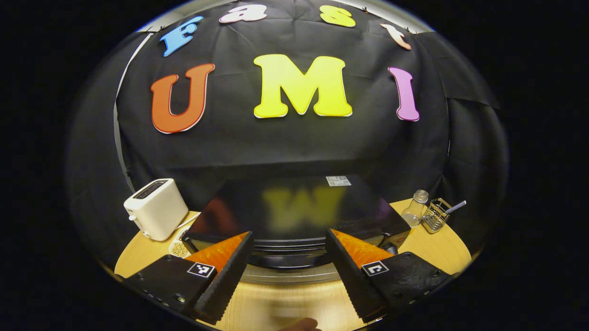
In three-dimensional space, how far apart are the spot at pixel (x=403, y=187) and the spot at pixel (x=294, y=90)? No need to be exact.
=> Approx. 66 cm.
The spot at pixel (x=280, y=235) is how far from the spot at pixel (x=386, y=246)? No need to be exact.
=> Approx. 15 cm.
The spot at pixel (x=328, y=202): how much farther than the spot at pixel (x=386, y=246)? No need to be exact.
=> Approx. 8 cm.
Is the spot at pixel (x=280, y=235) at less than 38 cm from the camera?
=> Yes.
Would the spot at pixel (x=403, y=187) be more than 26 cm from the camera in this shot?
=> Yes.
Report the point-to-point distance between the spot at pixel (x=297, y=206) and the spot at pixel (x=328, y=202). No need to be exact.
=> Approx. 5 cm.
